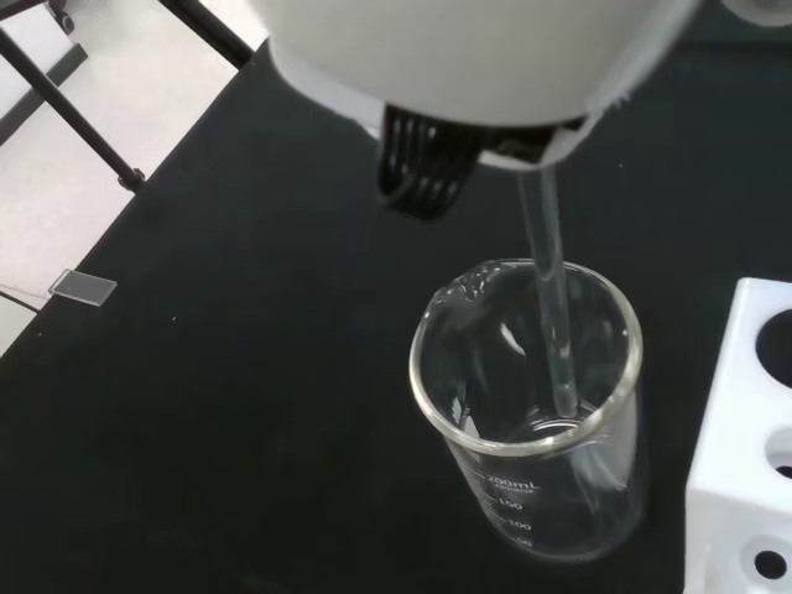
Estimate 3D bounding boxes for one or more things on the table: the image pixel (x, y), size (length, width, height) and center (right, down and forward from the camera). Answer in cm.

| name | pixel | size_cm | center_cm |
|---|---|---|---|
| clear glass beaker | [558, 488] | [6.5, 6.5, 9.7] | [5.0, 4.4, 25.5] |

